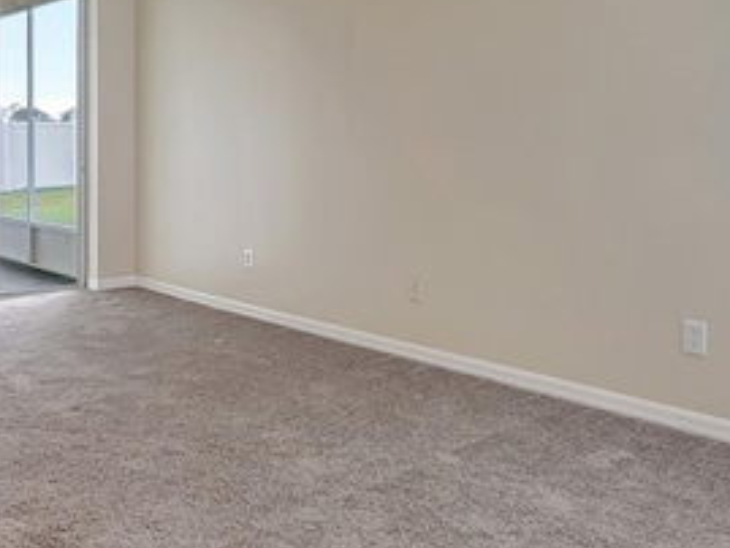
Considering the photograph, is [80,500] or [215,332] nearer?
[80,500]

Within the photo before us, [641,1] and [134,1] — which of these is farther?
[134,1]

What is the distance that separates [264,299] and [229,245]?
50 cm

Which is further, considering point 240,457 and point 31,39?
point 31,39

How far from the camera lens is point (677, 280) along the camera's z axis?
375cm

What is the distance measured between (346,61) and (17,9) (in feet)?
8.49

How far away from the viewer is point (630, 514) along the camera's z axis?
296cm

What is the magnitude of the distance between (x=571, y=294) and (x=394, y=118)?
132 cm

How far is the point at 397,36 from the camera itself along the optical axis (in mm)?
4550

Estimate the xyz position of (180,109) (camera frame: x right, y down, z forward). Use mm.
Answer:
(-1358, -1205, 5950)

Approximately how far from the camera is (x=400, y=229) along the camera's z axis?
469 cm

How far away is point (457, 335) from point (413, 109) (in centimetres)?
119

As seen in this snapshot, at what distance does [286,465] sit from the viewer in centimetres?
314

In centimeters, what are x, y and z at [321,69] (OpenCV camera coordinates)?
(-27, -123, 497)

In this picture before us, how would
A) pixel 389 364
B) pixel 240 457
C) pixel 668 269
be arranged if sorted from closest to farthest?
pixel 240 457, pixel 668 269, pixel 389 364

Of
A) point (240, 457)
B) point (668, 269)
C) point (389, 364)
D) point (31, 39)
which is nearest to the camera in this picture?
point (240, 457)

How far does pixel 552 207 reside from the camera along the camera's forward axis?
4075 millimetres

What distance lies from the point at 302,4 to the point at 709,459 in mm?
3212

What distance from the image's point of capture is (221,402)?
149 inches

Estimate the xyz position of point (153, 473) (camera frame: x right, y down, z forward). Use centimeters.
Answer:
(-75, 70, 297)

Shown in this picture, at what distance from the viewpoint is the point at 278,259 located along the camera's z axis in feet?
17.7

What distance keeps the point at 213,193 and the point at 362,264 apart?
144 centimetres

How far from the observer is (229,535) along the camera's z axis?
2565mm
